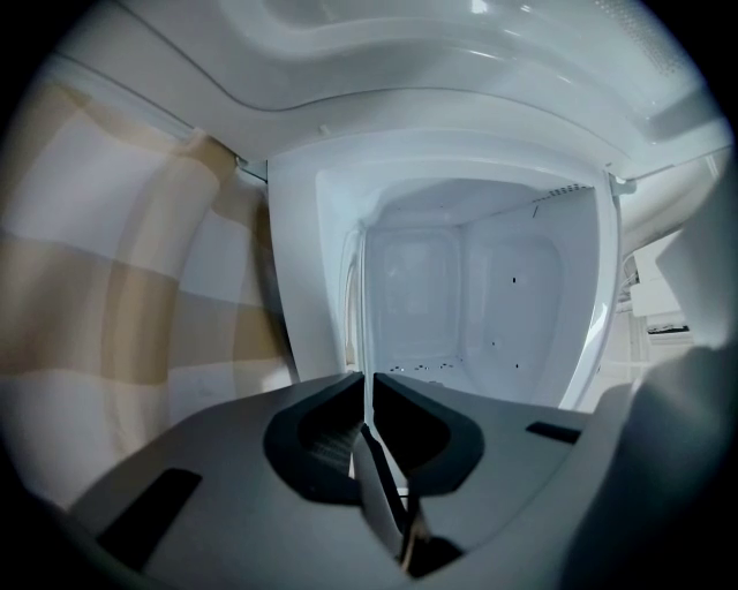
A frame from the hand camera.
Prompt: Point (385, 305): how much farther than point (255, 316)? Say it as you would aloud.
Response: Two hundred sixty-two millimetres.

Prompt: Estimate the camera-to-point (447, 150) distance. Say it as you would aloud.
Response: Sixty-three millimetres.

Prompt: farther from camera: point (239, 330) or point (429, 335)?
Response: Point (429, 335).

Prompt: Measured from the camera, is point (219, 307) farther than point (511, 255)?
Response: No.

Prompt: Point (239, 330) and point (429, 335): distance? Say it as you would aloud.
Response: Three hundred forty-three millimetres.

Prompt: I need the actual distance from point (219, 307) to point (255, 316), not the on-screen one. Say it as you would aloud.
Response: Twenty-four millimetres.

